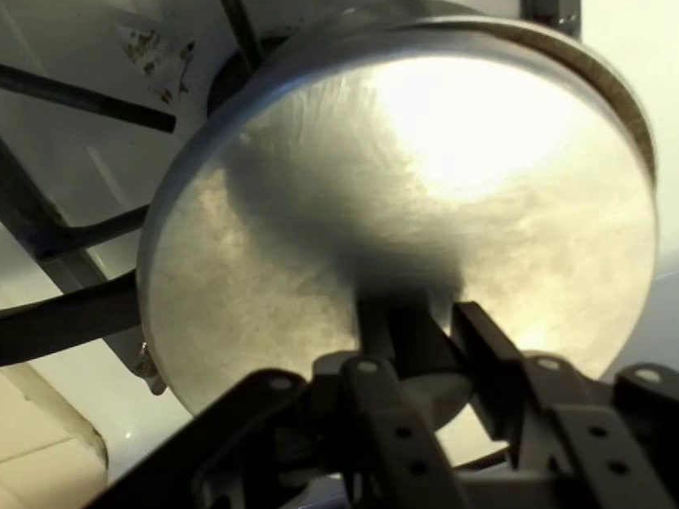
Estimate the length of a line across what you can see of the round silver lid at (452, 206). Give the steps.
Real size: about 13.5 cm
Edges: (143, 234), (652, 189)
Size in the image = sqrt((652 - 143)^2 + (234 - 189)^2) = 511 px
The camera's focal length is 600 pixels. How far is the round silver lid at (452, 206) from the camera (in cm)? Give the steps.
Depth = focal length * real size / size in the image = 600 * 13.5 / 511 = 15.9 cm
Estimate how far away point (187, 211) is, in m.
0.15
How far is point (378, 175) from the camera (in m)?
0.15
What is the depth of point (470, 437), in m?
0.20
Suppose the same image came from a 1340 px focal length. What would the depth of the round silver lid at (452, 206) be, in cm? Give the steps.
Depth = focal length * real size / size in the image = 1340 * 13.5 / 511 = 35.4 cm
